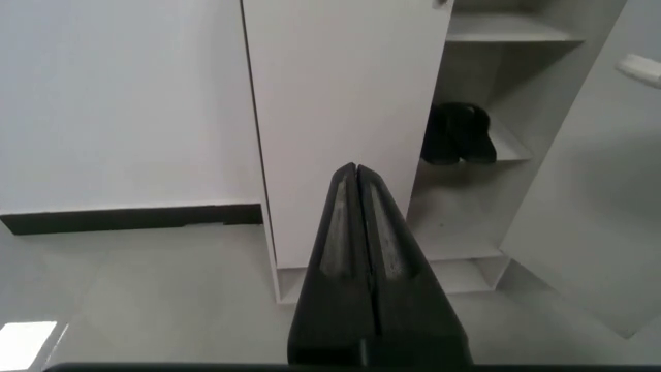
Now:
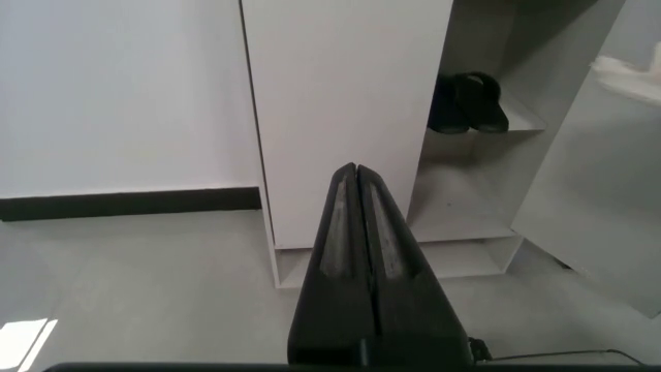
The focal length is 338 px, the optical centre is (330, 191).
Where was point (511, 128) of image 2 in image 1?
[499, 158]
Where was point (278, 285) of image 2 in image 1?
[279, 300]
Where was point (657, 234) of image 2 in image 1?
[630, 262]
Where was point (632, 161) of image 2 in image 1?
[608, 196]
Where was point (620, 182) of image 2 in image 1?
[597, 213]
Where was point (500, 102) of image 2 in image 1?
[489, 132]
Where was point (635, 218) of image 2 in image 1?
[611, 247]
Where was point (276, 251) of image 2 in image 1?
[277, 269]
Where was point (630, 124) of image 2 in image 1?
[606, 162]
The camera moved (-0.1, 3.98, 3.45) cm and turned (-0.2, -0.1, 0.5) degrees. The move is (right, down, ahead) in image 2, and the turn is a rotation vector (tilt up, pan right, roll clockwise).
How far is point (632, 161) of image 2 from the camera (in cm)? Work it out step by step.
In image 1: (608, 196)
Lens distortion: small
Corrected for the turn = (608, 196) rotated by (0.2, 0.1, -0.5) degrees = (609, 192)
Parallax in y = 192 - 161 = 31 px
Pixels from centre = 192 - 191 = 1 px
Depth = (focal length * move down - pixels from centre * move ahead) / parallax = (338 * 3.98 - 1 * 3.45) / 31 = (1345.24 - 3.45) / 31 = 1341.79 / 31 = 43.3 cm
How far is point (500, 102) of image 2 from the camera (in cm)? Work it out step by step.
In image 1: (489, 132)
Lens distortion: small
Corrected for the turn = (489, 132) rotated by (0.2, 0.1, -0.5) degrees = (489, 129)
Parallax in y = 129 - 102 = 27 px
Pixels from centre = 129 - 191 = -62 px
Depth = (focal length * move down - pixels from centre * move ahead) / parallax = (338 * 3.98 - (-62) * 3.45) / 27 = (1345.24 - (-213.9)) / 27 = 1559.14 / 27 = 57.7 cm
